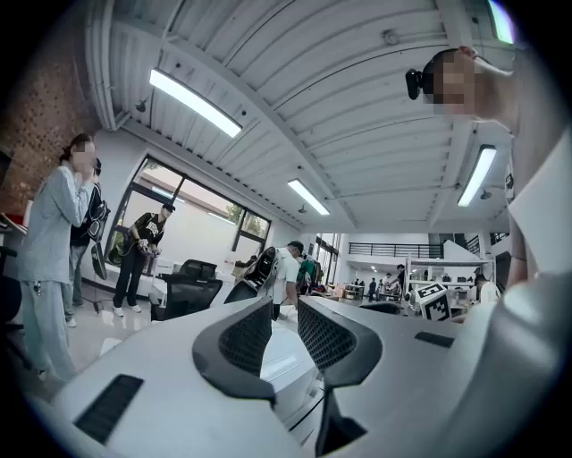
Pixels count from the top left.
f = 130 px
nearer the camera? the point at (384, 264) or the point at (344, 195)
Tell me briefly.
The point at (344, 195) is closer to the camera.
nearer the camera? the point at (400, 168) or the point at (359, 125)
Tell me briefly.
The point at (359, 125) is closer to the camera.
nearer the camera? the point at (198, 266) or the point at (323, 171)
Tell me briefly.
The point at (198, 266) is closer to the camera.
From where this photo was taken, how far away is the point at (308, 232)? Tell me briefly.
Estimated at 14.8 feet.
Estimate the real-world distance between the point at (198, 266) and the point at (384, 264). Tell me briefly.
Looks like 15.7 feet.
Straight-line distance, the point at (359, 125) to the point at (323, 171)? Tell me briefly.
It comes to 3.1 feet.
